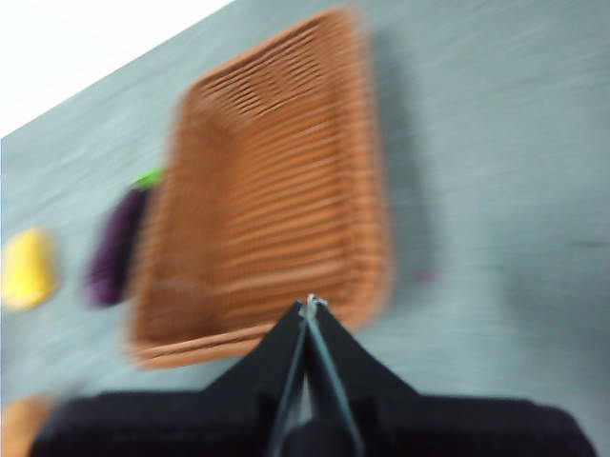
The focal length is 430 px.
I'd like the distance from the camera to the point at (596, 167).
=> ~26.0cm.
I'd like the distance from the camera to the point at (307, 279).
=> ~30.8cm.
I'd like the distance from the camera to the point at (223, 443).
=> ~5.3cm.
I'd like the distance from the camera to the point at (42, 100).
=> ~77.7cm.
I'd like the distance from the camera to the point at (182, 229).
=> ~33.8cm.
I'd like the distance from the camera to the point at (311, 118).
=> ~39.8cm.
